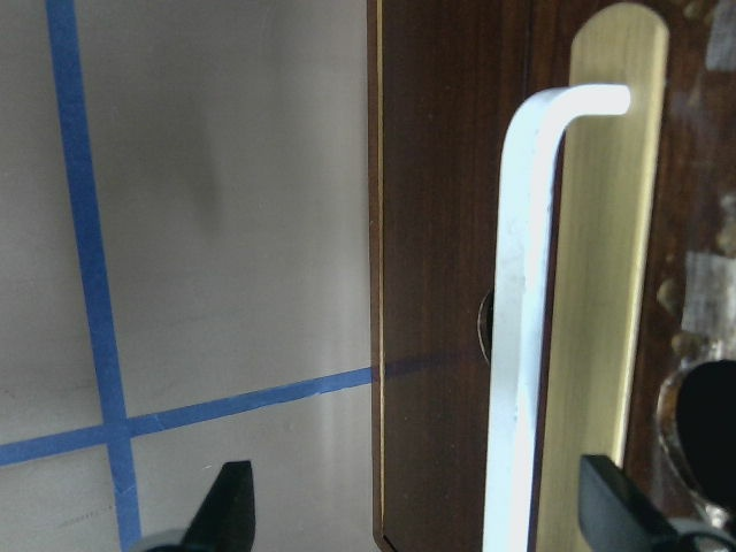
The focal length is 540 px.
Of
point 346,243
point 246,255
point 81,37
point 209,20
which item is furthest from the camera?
point 346,243

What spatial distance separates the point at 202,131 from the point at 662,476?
0.222m

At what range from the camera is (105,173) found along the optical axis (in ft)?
0.762

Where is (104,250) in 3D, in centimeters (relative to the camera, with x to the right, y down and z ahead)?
(-12.2, -1.1, 23.9)

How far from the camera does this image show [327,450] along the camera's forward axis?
317mm

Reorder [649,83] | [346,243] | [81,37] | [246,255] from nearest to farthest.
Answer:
[649,83], [81,37], [246,255], [346,243]

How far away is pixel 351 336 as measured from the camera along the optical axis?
30.7 centimetres

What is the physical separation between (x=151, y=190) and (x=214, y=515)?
0.560ft

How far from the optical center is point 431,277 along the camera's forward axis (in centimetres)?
24.0

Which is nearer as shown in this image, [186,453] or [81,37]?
[81,37]

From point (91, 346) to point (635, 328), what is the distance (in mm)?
226

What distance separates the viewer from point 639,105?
0.131 metres

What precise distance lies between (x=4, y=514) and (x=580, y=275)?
0.887ft

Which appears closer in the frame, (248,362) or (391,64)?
(391,64)

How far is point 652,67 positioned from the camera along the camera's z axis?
0.418 feet

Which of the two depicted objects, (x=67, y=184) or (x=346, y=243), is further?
(x=346, y=243)

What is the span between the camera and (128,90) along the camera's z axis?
0.750 ft

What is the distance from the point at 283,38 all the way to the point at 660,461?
0.751ft

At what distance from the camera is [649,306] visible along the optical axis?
0.138 m

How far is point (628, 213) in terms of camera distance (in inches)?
5.41

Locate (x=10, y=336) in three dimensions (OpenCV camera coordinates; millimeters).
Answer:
(-158, 26, 231)

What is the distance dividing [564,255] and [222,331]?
0.179m

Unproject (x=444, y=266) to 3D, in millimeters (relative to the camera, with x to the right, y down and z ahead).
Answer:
(29, -4, 230)
